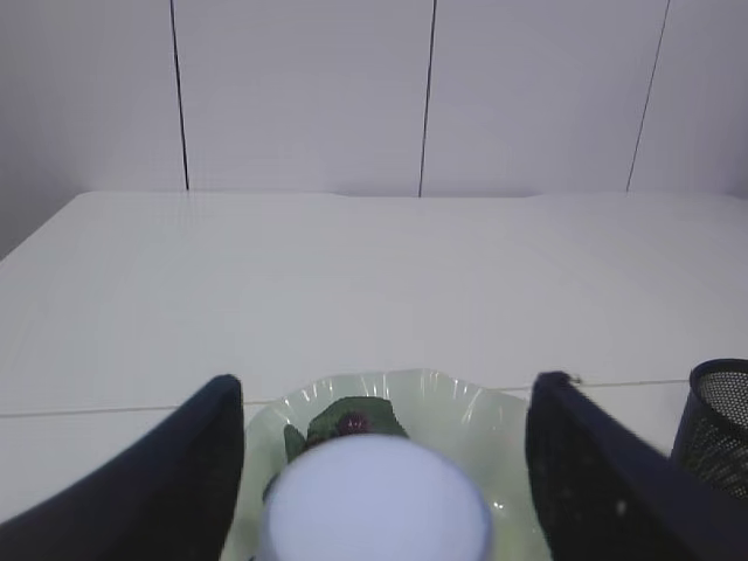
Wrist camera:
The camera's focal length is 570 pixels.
How far must the arm move sideways so the gripper is aligned with the white cap seen at (374, 504)? Tell me briefly. -> Something like 0.2cm left.
what is distance of the white cap seen at (374, 504) to the camera
Tell me briefly. -> Looks like 8.9cm.
